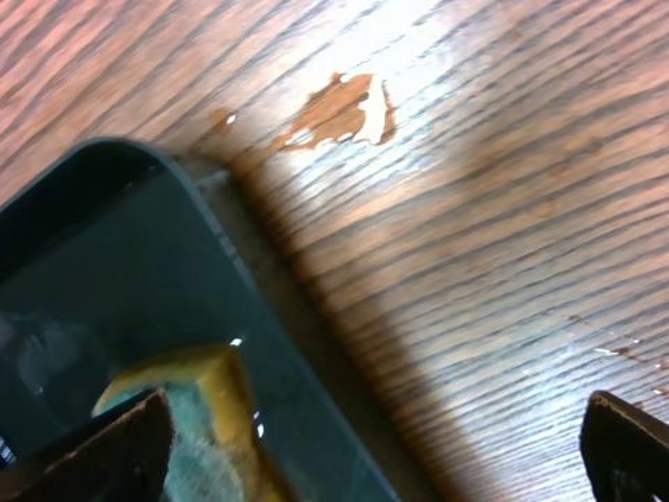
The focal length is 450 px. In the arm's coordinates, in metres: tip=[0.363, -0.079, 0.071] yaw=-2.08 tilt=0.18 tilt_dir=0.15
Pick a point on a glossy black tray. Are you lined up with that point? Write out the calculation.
Glossy black tray: at (59, 237)
Where the gripper would land: (399, 284)
Error right in the image ≈ -0.132 m
Error up in the image ≈ 0.015 m
Image right, in the arm's axes = (cos(yaw), sin(yaw)) = (cos(-2.08), sin(-2.08)) = (-0.487, -0.873)
Image up, in the arm's axes = (-sin(yaw), cos(yaw)) = (0.873, -0.487)
Move = error right × image right + error up × image up = -0.132 × (-0.487, -0.873) + 0.015 × (0.873, -0.487) = (0.077, 0.108) m
New position = tip + move = (0.363, -0.079) + (0.077, 0.108) = (0.440, 0.029) m
Length of the move = √(0.077² + 0.108²) = 0.133 m
Lined up (within 0.02 m)? 0.133 ≥ 0.02, so no
